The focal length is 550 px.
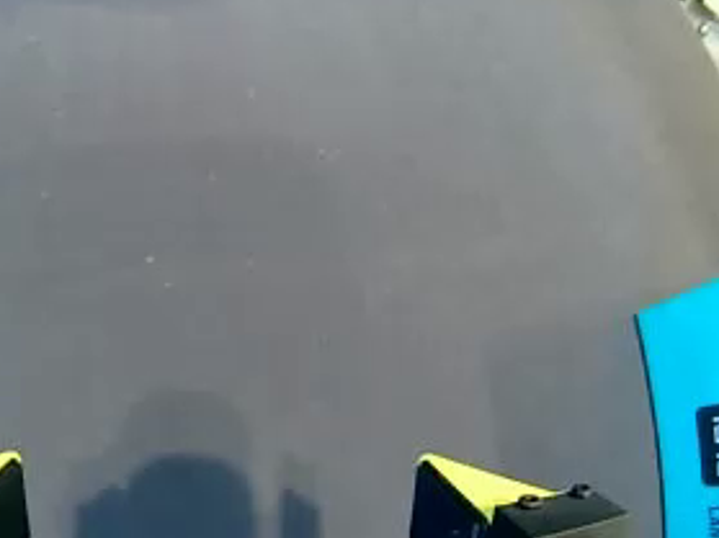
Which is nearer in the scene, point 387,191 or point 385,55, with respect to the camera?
point 387,191

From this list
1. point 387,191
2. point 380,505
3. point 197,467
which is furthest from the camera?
point 387,191

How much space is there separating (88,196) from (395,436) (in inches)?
8.82

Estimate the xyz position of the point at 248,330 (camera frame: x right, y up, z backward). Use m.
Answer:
(-0.060, -0.034, -0.289)

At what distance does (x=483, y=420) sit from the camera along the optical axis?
1.034 ft

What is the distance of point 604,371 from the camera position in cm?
35.3

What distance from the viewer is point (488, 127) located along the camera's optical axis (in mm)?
383

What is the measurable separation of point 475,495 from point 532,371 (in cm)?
25.2

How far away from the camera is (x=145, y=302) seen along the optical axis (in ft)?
0.91

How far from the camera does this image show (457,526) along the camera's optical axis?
3.95 inches

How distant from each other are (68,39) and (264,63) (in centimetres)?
13.8

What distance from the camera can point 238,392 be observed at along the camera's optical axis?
0.912 feet

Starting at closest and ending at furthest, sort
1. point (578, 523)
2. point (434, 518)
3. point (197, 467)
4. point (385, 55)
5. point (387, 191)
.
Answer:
point (578, 523) < point (434, 518) < point (197, 467) < point (387, 191) < point (385, 55)

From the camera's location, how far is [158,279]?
0.28 metres

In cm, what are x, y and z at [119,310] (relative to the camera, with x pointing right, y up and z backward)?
(-12.8, -2.3, -27.1)

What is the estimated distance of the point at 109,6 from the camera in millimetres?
327

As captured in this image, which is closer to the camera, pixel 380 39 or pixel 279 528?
pixel 279 528

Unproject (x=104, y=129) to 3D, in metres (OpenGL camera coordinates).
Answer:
(-0.153, 0.087, -0.298)

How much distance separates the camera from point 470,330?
32.9 centimetres

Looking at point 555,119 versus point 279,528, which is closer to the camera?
point 279,528

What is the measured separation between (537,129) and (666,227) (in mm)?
147

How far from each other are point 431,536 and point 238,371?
0.621ft

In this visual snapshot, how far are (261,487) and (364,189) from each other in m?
0.19
